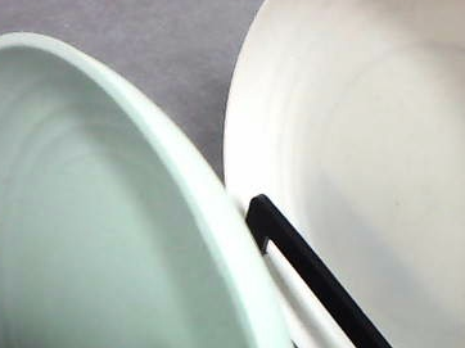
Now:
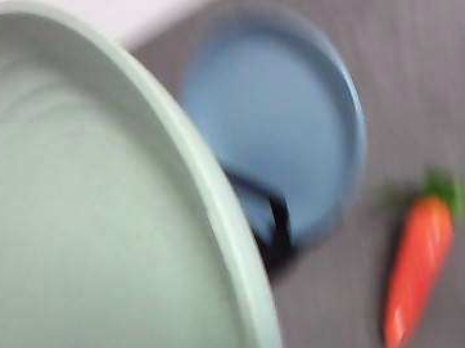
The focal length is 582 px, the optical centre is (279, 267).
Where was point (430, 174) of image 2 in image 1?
out of view
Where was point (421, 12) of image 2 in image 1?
out of view
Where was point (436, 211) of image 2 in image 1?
out of view
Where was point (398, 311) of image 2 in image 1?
out of view
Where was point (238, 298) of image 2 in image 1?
moved
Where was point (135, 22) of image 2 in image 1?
out of view
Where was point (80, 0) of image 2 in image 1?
out of view
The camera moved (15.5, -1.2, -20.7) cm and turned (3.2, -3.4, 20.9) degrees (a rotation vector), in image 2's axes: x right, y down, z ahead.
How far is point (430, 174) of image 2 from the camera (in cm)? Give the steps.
In image 1: out of view, so can't triangulate
Depth ~ 60.5 cm
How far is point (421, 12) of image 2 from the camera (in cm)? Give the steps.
In image 1: out of view, so can't triangulate
Depth ~ 79.2 cm
